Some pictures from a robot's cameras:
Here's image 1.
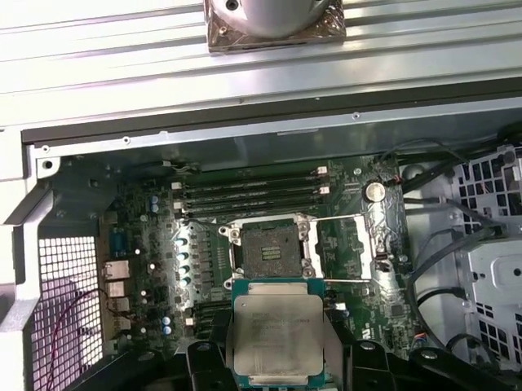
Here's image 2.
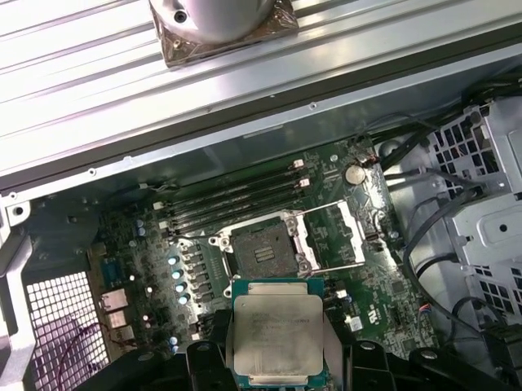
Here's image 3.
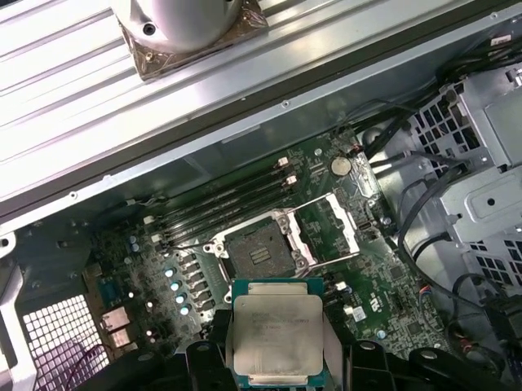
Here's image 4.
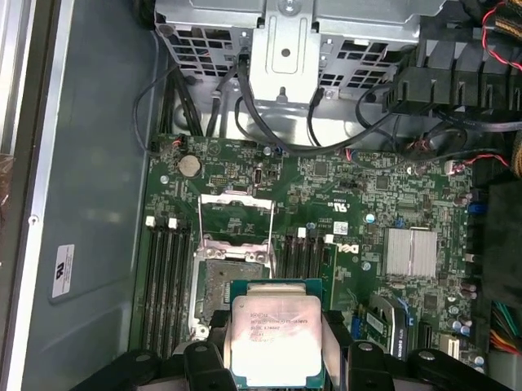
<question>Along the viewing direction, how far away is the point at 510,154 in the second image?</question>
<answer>Estimated at 25.8 cm.</answer>
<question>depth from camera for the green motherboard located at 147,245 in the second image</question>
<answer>33.7 cm, roughly.</answer>
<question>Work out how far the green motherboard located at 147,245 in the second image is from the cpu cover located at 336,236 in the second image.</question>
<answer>Roughly 19.6 cm.</answer>
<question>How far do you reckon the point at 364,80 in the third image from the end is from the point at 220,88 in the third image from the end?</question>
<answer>Approximately 21.9 cm.</answer>
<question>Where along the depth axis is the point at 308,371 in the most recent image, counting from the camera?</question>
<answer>Approximately 15.3 cm.</answer>
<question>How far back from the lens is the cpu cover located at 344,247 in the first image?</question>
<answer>Somewhere near 33.3 cm.</answer>
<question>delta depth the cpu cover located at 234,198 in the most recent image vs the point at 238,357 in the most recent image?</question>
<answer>That's about 10.5 cm.</answer>
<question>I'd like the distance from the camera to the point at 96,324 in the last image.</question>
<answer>I'd say 24.0 cm.</answer>
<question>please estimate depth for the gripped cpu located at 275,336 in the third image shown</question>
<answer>15.3 cm, roughly.</answer>
